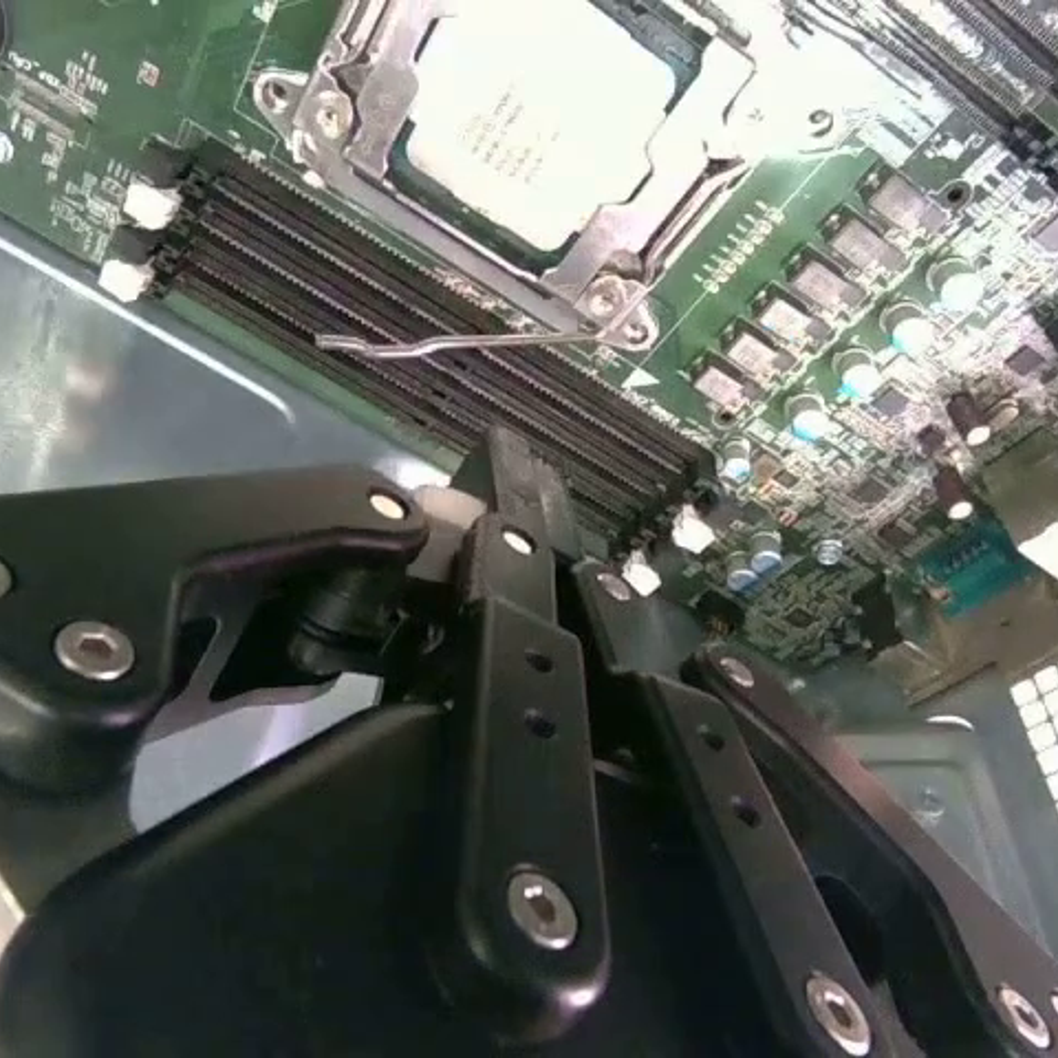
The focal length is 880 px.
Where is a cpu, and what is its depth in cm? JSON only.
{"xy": [538, 106], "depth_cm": 17.0}
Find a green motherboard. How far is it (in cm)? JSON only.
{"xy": [851, 329], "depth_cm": 19.7}
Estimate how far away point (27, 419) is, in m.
0.18
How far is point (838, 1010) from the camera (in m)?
0.07
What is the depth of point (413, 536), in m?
0.11
